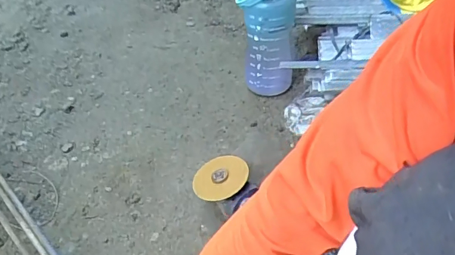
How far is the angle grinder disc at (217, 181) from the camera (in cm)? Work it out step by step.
Edges: (193, 178), (248, 178)
True size ≈ 9.4 cm
Size in the image = 248 - 193 = 55 px
Focal length ≈ 420 px
Depth = focal length × true size / size in the image = 420 × 9.4 / 55 = 71.8 cm
